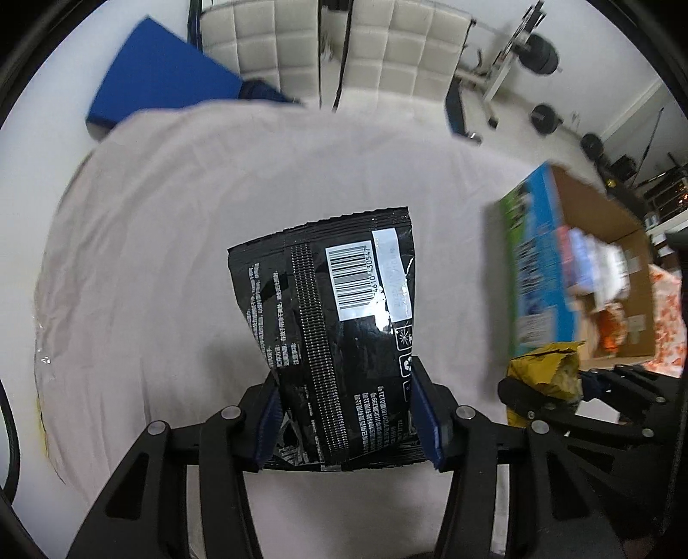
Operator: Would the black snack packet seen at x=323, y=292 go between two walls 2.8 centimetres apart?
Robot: nope
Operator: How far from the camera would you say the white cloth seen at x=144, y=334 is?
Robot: Around 25.0 centimetres.
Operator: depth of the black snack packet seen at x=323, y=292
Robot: 10.1 centimetres.
